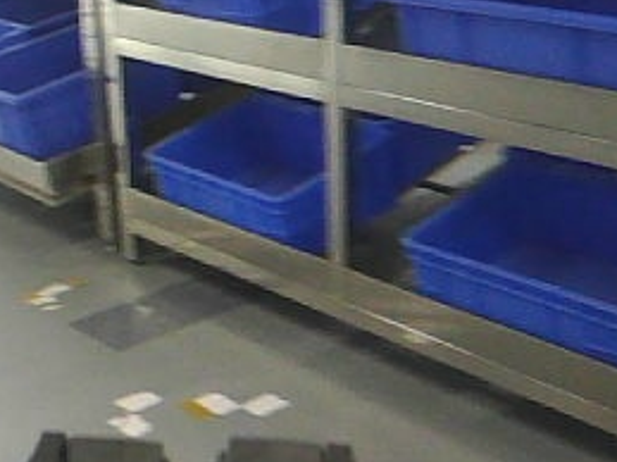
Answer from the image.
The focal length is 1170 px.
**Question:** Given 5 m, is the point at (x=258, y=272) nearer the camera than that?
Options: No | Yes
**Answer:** Yes

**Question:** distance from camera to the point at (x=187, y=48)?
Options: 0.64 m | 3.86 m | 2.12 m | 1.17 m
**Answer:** 2.12 m

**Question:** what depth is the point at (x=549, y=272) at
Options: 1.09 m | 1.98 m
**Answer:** 1.98 m

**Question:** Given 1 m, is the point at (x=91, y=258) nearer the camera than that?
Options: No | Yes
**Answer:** No

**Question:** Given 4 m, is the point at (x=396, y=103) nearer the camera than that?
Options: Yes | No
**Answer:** Yes

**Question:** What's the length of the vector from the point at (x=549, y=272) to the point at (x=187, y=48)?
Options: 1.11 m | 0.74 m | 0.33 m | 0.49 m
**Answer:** 0.74 m

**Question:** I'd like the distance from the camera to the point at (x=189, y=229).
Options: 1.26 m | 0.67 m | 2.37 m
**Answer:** 2.37 m

